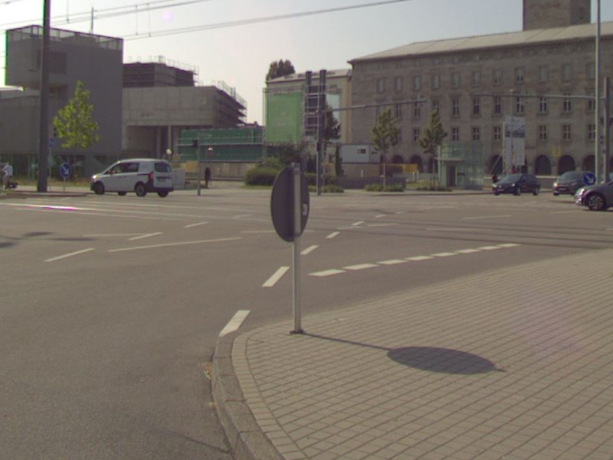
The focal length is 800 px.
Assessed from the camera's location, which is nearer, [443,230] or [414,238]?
[414,238]

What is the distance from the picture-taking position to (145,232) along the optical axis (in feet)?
55.5

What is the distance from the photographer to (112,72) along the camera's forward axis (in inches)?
2934

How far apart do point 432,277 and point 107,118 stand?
6826cm

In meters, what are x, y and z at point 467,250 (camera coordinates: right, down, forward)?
(2.70, 0.33, 13.59)

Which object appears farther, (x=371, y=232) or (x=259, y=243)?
(x=371, y=232)

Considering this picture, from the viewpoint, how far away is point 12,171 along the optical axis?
49.3m

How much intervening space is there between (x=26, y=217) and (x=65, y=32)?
54.4m

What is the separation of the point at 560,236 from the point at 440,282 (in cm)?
808

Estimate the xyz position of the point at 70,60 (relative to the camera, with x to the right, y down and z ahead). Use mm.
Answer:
(-21249, -14763, 71052)

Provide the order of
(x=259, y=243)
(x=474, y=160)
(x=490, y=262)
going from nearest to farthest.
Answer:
(x=490, y=262) < (x=259, y=243) < (x=474, y=160)

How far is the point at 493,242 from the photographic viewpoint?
15.4 meters

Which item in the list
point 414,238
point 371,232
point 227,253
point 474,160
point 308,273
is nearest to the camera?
point 308,273

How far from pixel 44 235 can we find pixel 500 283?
9.99 meters

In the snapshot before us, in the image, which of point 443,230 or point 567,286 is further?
point 443,230

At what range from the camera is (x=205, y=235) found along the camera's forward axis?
16.1m

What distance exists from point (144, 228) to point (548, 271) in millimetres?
10352

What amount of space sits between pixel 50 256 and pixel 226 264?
117 inches

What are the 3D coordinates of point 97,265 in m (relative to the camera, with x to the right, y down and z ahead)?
(-2.98, 0.48, 11.50)

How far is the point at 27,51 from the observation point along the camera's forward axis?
2695 inches

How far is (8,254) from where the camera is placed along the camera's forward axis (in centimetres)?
1283

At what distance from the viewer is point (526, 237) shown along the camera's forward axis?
16.8 m

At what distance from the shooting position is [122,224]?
18.8 m
